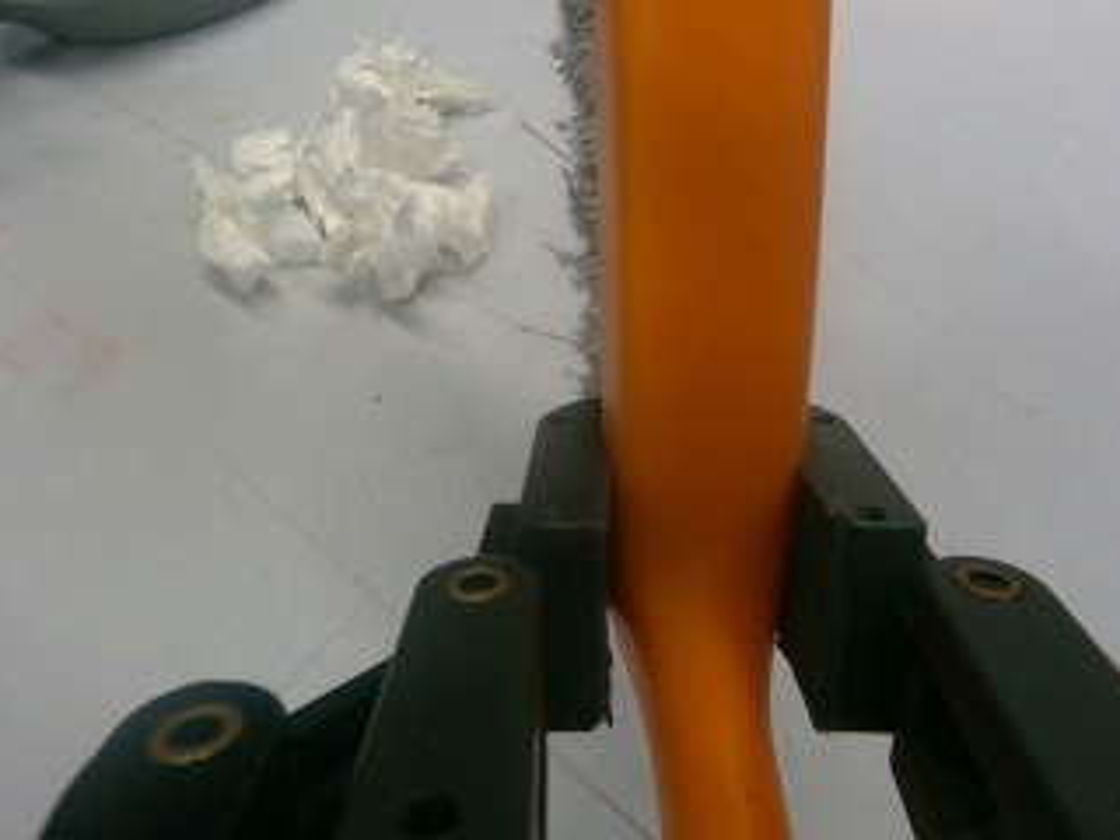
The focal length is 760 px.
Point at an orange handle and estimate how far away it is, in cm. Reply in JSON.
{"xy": [708, 68], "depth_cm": 7.4}
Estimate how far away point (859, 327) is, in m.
0.237
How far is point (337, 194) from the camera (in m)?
0.308
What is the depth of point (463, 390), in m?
0.241
